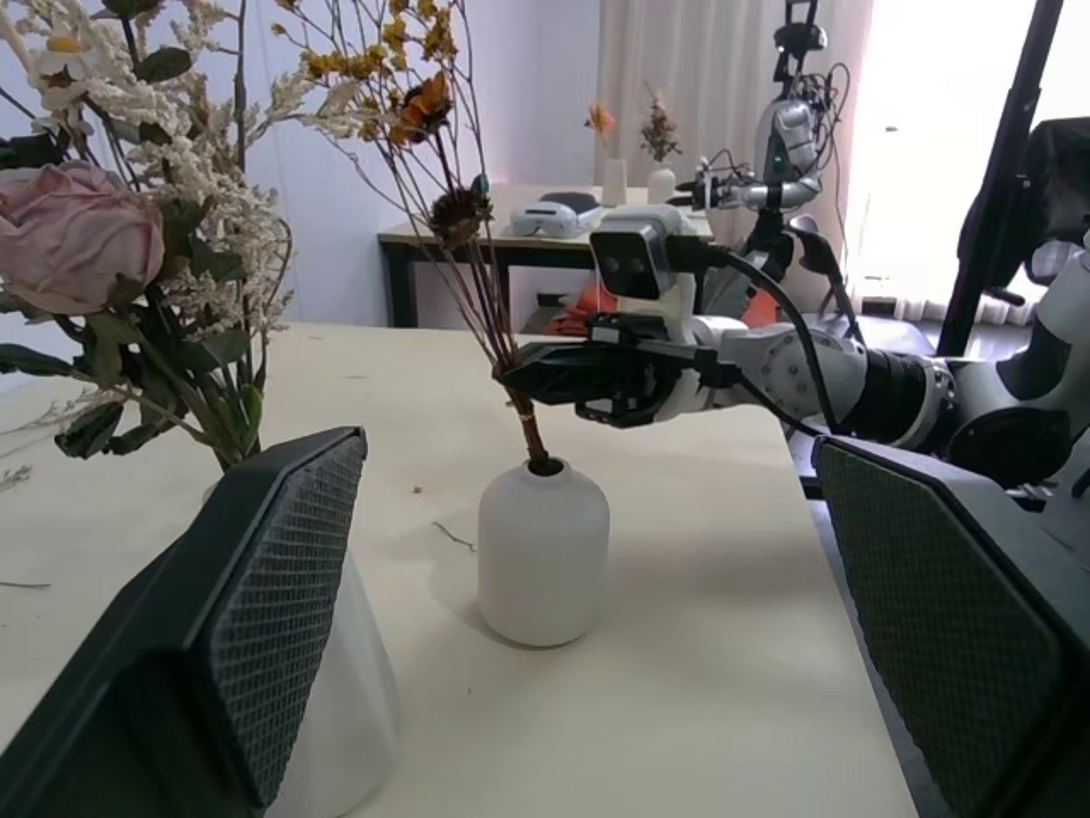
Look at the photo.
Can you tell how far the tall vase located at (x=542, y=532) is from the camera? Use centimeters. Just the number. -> 34.2
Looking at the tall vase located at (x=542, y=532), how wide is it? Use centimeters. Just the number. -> 6.8
